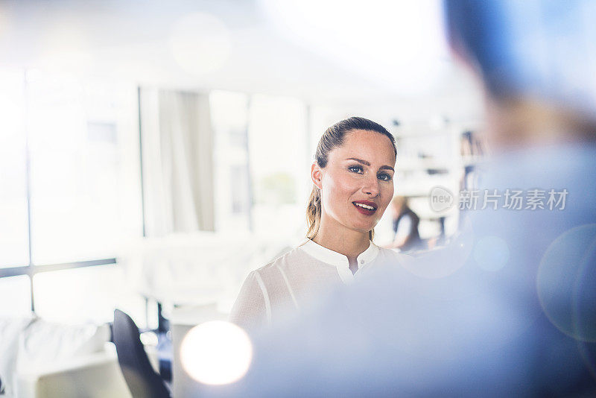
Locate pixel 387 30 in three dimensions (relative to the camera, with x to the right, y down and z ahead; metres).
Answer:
(0.67, -1.25, 3.61)

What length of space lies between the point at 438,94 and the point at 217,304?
165 inches

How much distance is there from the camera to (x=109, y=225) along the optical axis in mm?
5176

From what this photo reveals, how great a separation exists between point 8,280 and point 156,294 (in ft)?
5.37

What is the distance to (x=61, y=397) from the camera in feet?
6.89

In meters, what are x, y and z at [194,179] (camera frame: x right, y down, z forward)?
(-1.17, -0.22, 5.52)

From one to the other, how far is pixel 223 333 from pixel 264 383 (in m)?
0.13

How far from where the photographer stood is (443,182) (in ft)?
17.7

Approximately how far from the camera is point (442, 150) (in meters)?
5.95

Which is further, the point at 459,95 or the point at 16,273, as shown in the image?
the point at 459,95

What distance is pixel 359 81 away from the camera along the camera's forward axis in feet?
17.2

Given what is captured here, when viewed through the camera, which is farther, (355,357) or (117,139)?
(117,139)

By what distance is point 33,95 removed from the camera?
4.51m

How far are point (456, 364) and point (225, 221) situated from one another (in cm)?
548

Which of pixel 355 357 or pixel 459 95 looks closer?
pixel 355 357

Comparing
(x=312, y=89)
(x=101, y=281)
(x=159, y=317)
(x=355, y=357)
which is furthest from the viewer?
(x=312, y=89)

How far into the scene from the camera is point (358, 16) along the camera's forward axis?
3.25 metres

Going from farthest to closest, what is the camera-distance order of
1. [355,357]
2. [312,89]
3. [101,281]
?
1. [312,89]
2. [101,281]
3. [355,357]

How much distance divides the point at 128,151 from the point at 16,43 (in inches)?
68.7

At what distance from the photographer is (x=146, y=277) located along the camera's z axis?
393 cm

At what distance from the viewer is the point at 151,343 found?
11.2ft

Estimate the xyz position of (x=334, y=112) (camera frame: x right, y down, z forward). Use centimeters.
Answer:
(52, -121, 680)

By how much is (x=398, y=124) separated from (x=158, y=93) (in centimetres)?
301
